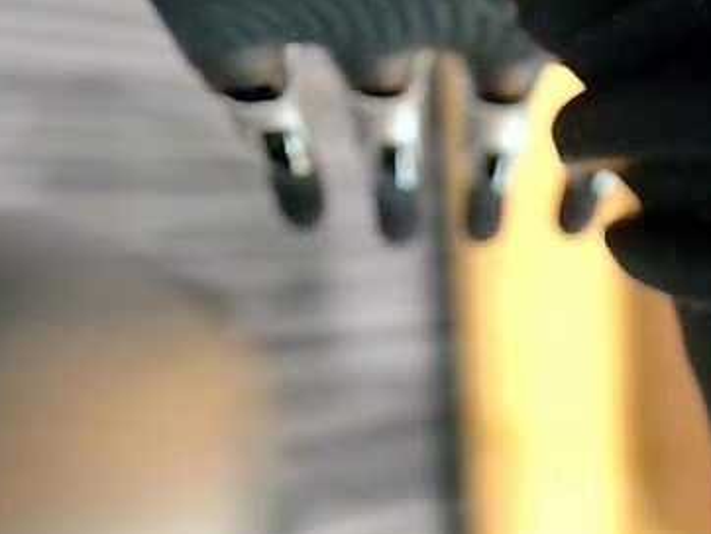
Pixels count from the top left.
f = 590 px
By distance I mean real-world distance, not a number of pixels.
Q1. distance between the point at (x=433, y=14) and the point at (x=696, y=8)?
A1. Approximately 1.6 inches

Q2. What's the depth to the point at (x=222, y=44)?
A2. Approximately 4.0 inches

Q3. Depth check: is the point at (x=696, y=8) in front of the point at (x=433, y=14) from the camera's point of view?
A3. Yep

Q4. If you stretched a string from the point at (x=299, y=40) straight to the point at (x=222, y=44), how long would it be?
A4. Approximately 0.5 inches

